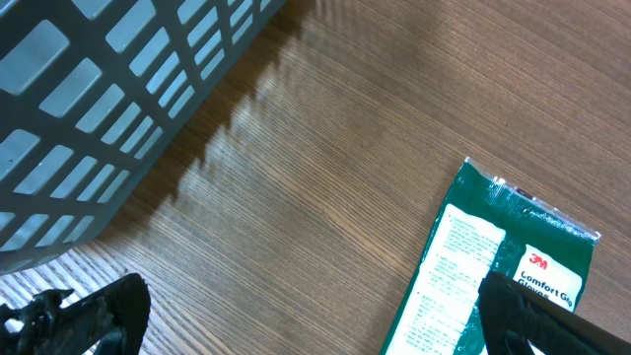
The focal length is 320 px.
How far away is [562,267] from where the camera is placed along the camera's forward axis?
26.4 cm

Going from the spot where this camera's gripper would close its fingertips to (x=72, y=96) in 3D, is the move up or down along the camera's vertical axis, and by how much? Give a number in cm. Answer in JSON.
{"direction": "up", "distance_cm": 7.1}

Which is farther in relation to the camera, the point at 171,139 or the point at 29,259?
the point at 171,139

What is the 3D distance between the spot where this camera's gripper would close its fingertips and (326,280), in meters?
0.172

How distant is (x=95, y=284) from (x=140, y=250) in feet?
0.135

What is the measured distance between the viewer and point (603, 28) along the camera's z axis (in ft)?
1.092

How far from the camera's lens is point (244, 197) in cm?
27.0

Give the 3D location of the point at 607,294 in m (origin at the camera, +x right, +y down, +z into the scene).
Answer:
(0.250, 0.100, 0.273)

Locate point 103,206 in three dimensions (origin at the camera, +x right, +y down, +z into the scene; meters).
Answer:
(-0.152, 0.020, 0.226)

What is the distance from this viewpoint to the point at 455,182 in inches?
11.00

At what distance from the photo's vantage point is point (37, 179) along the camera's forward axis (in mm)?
154

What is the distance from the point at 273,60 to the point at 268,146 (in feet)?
0.276

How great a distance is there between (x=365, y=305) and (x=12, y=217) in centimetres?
22.9

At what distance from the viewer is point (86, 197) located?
20.1cm

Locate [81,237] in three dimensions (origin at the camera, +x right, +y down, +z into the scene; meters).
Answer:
(-0.168, 0.042, 0.226)

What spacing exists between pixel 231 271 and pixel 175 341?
65 mm

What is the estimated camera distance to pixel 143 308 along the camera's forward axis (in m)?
0.088

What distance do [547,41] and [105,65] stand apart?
0.389 metres

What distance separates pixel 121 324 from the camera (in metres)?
0.077

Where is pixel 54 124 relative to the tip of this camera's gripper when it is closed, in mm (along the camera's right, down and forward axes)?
(-118, -58, 48)

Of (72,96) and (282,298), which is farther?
(282,298)

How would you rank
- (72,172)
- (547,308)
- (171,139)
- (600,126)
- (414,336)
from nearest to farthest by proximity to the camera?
1. (547,308)
2. (72,172)
3. (414,336)
4. (171,139)
5. (600,126)

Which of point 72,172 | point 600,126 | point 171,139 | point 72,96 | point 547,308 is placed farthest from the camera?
point 600,126

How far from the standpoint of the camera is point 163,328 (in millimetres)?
244

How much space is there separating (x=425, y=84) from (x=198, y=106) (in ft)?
0.691

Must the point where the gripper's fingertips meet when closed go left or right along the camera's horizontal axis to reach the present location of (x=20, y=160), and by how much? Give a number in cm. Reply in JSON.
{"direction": "left", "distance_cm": 12.8}

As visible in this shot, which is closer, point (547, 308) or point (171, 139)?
point (547, 308)
